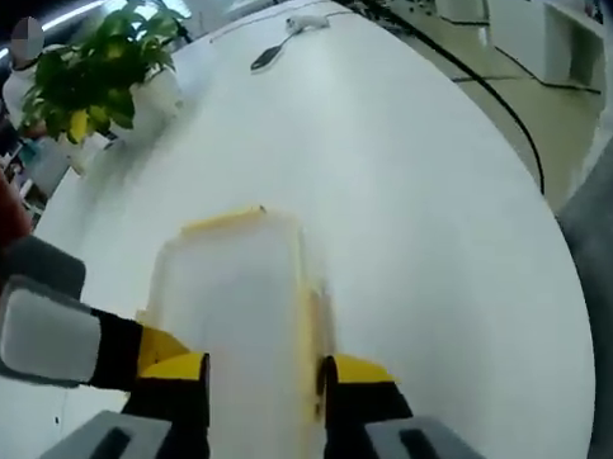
How much distance separates the camera from the spot at pixel [463, 184] (inches)? Leave out the unit.
8.4

At what distance from the camera does the round white table seen at [413, 184] appear (inches)? Leave out the unit.
9.0

What is the distance between the camera and the potted green plant seen at [95, 70] (inches)? Leave out the unit.
11.7

Check the photo: how much farther is the spot at pixel [307, 27] than the spot at pixel [138, 91] (inches)? Leave out the unit.
9.1

What is the distance between the potted green plant seen at [95, 70] and the spot at pixel [385, 75], measured point to point (inches)? Leave out the unit.
19.3

Which is further into the scene, the spot at pixel [385, 75] or the spot at pixel [395, 252]?
spot at pixel [385, 75]

Which is closer to where the photo was taken from, the spot at pixel [227, 88] or the spot at pixel [330, 254]?
spot at pixel [330, 254]

Distance of the spot at pixel [307, 27] relative to the round white table seen at [413, 184] (inches)? Leave out the unit.
26.7

